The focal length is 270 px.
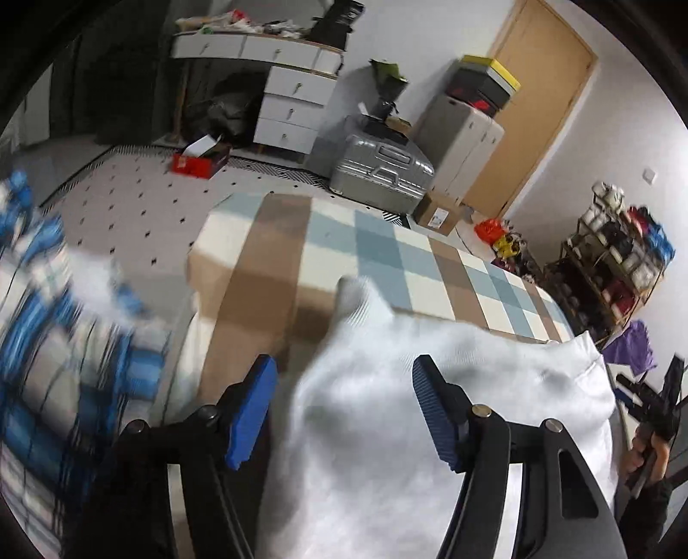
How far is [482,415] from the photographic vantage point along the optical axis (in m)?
0.07

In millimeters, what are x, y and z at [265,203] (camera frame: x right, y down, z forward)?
(-87, -96, 265)

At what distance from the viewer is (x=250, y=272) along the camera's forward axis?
201 mm

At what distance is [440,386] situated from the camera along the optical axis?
89mm

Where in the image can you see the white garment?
(380, 437)

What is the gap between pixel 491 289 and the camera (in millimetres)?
354

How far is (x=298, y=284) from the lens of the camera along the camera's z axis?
0.705 ft

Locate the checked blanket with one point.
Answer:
(387,253)

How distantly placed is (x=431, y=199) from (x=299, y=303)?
3.988ft

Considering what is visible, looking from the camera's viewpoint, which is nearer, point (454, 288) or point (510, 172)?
point (454, 288)

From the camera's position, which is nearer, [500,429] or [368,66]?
[500,429]

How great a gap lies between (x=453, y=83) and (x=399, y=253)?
3.999 ft

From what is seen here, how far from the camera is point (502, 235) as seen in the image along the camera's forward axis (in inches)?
56.26

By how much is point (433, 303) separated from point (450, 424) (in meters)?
0.21

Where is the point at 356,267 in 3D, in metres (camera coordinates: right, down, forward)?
(0.009, -0.024, 0.258)

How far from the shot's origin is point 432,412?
0.09 meters

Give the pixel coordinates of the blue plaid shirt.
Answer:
(47, 366)

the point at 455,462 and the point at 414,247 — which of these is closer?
the point at 455,462

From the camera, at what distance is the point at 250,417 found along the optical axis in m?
0.08

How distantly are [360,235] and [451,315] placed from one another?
13.4 centimetres
